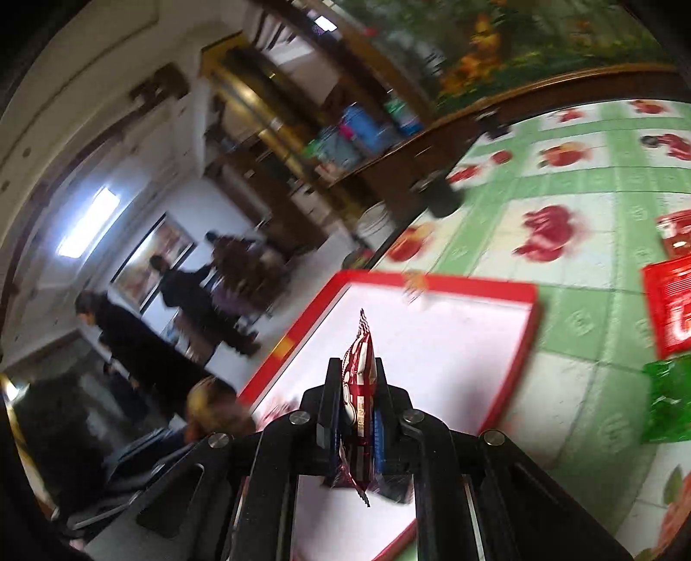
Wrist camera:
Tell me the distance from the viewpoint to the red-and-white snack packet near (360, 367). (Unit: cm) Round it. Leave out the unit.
10
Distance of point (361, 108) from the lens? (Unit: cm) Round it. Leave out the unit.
134
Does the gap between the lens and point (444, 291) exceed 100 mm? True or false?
true
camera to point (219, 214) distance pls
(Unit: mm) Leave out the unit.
4334
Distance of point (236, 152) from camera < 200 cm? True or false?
false
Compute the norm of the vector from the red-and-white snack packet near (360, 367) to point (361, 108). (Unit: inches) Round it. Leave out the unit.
68
